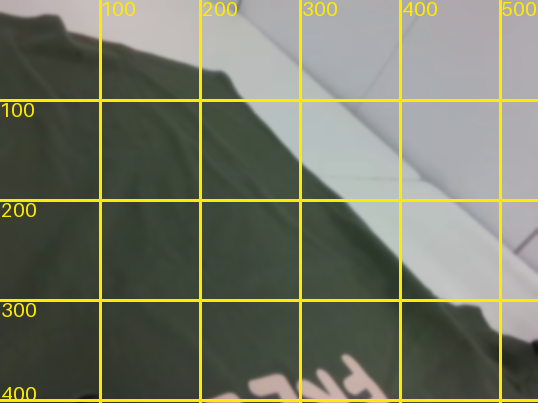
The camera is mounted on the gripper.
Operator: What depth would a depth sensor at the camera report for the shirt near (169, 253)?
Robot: Approximately 36.0 centimeters
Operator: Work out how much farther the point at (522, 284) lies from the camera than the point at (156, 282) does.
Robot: Approximately 34.4 centimeters
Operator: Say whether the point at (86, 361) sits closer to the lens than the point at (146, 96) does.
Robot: Yes
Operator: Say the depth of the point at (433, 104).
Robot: Approximately 83.6 centimeters
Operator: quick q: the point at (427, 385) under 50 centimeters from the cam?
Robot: Yes
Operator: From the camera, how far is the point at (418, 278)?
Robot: Approximately 53.6 centimeters
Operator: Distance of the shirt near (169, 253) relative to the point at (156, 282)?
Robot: Approximately 3.3 centimeters
